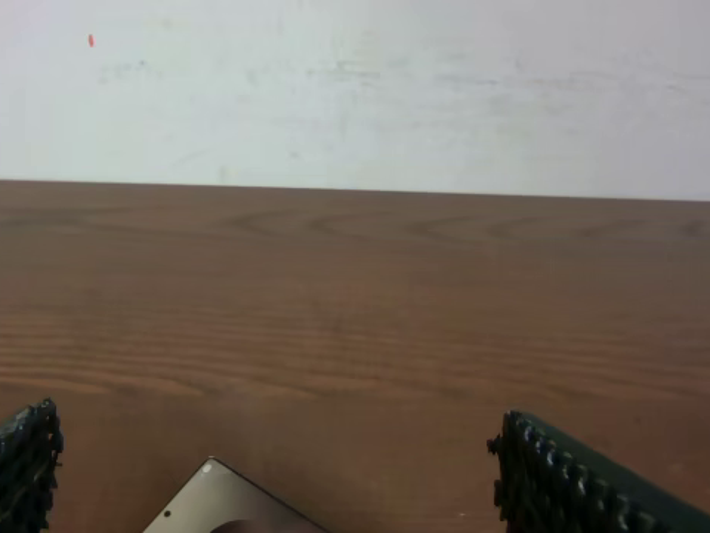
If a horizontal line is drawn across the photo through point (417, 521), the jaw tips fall above it.
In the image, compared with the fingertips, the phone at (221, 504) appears lower.
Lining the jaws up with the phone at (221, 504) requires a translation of 1.4 in to the left and 5.7 in down.
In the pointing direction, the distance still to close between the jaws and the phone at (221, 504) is 3.8 in.
